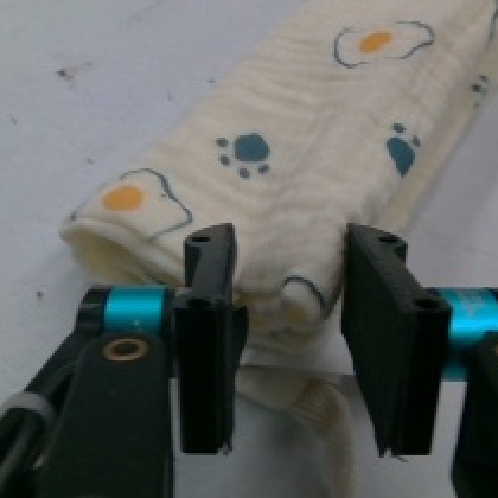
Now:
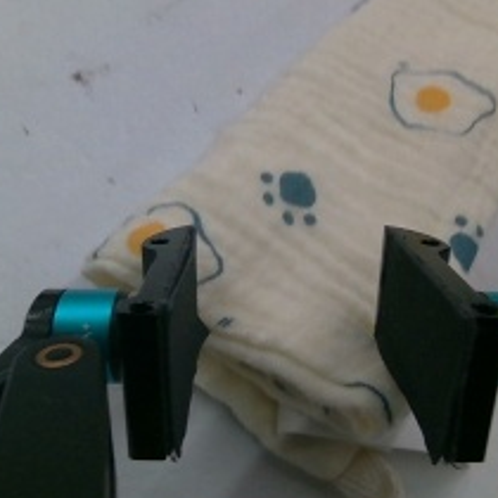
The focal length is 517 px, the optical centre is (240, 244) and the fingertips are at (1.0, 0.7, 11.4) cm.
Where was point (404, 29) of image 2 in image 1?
[347, 6]
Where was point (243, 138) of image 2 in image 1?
[201, 112]
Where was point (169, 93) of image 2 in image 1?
[145, 84]
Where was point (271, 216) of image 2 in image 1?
[228, 174]
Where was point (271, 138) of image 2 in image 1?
[226, 109]
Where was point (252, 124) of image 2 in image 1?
[209, 99]
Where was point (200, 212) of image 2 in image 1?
[165, 175]
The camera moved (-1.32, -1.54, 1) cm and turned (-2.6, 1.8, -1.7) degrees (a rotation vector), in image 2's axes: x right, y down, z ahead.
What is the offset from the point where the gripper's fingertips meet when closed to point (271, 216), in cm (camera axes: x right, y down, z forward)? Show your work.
In image 1: (228, 174)
Lens distortion: small
Corrected for the turn = (228, 174) rotated by (2.6, -1.8, 1.7) degrees = (214, 149)
Parallax in y = 149 - 216 = -67 px
Pixels from centre = 149 - 244 = -95 px
Depth = (focal length * move down - pixels from centre * move ahead) / parallax = (517 * (-1.54) - (-95) * 1) / (-67) = (-796.18 - (-95)) / (-67) = -701.18 / (-67) = 10.5 cm
Right of the camera = (x - centre x) * depth / focal length = (271 - 240) * 10.5 / 517 = 0.6 cm
Down from the camera = (y - centre y) * depth / focal length = (216 - 244) * 10.5 / 517 = -0.6 cm
Offset = (right, down, depth) - fingertips = (0.6, -0.6, 10.5) - (1.0, 0.7, 11.4) = (-0.4, -1.3, -0.9) cm
Would the fingertips close on that exact spot? maybe
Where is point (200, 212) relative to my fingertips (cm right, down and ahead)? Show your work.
In image 1: (165, 175)
Lens distortion: small
Corrected for the turn = (165, 175) rotated by (2.6, -1.8, 1.7) degrees = (150, 148)
Parallax in y = 148 - 212 = -64 px
Pixels from centre = 148 - 244 = -96 px
Depth = (focal length * move down - pixels from centre * move ahead) / parallax = (517 * (-1.54) - (-96) * 1) / (-64) = (-796.18 - (-96)) / (-64) = -700.18 / (-64) = 10.9 cm
Right of the camera = (x - centre x) * depth / focal length = (200 - 240) * 10.9 / 517 = -0.8 cm
Down from the camera = (y - centre y) * depth / focal length = (212 - 244) * 10.9 / 517 = -0.7 cm
Offset = (right, down, depth) - fingertips = (-0.8, -0.7, 10.9) - (1.0, 0.7, 11.4) = (-1.8, -1.4, -0.5) cm
Would the fingertips close on that exact spot? maybe
